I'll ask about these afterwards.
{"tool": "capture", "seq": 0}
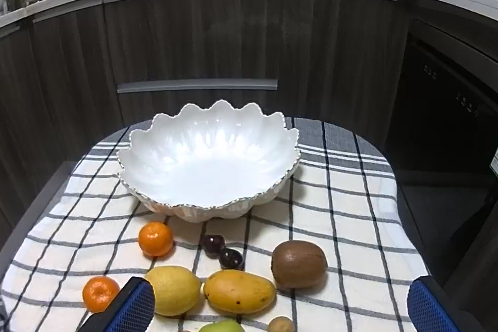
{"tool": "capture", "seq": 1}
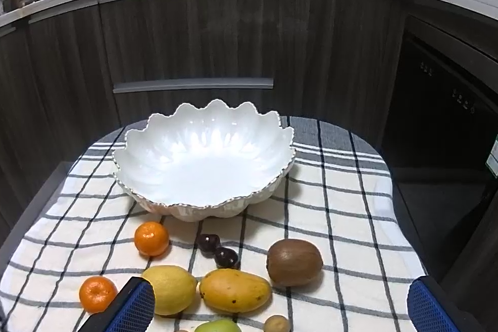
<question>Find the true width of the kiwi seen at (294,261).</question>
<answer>around 63 mm</answer>
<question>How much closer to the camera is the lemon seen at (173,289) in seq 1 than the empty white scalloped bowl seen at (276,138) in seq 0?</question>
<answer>239 mm</answer>
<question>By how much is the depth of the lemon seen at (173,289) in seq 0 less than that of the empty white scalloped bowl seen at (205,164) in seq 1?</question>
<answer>239 mm</answer>
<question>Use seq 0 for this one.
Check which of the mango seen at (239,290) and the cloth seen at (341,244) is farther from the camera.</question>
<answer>the cloth</answer>
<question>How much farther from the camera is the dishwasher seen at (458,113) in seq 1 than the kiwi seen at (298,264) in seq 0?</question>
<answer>251 mm</answer>
